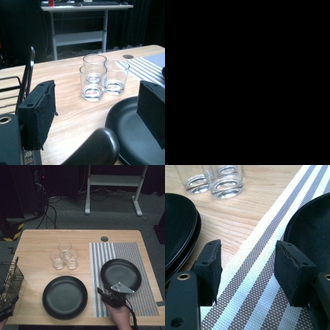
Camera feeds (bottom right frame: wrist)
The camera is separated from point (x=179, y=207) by 21 cm.
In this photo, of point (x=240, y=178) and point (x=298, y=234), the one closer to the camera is point (x=298, y=234).
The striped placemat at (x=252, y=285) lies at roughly 14 cm from the camera.
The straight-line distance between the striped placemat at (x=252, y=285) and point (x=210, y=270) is 8 cm.
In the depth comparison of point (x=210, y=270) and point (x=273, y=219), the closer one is point (x=210, y=270).
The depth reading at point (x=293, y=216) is 16 cm.
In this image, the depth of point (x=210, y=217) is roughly 23 cm.
